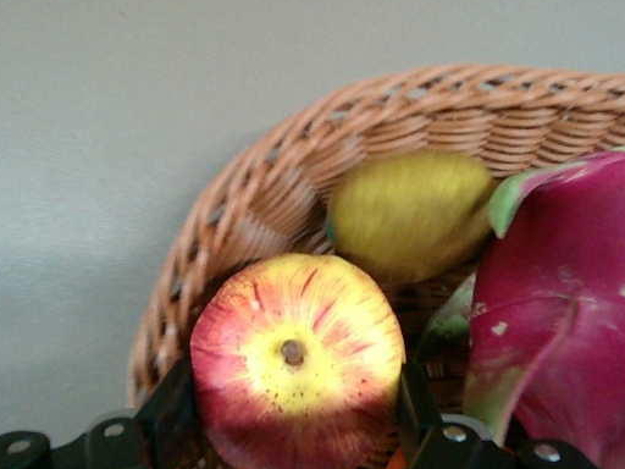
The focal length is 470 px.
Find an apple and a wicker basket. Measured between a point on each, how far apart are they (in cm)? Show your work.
Apple: pixel (297, 346), depth ≈ 13.9 cm
Wicker basket: pixel (520, 119), depth ≈ 18.4 cm
Difference across the image ≈ 11.4 cm
Depth difference = 18.4 - 13.9 = 4.5 cm
Straight-line distance = √(difference across the image² + depth difference²) = √(11.4² + 4.5²) = 12.3 cm
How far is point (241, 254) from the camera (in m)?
0.177
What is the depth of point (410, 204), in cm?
16.9
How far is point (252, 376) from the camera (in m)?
0.140
